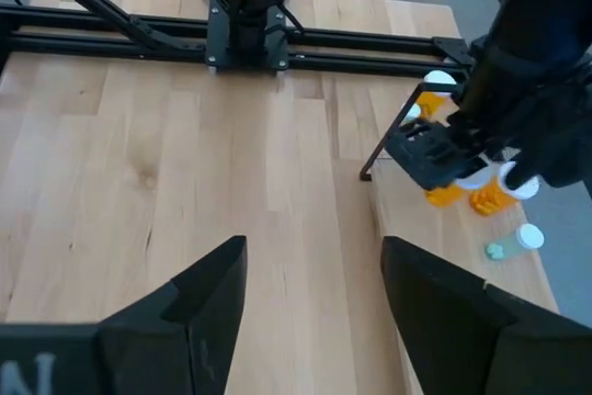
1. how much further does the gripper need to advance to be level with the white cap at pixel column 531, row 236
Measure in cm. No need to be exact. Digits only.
24
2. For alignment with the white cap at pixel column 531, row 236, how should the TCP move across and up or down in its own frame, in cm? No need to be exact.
26 right / 12 down
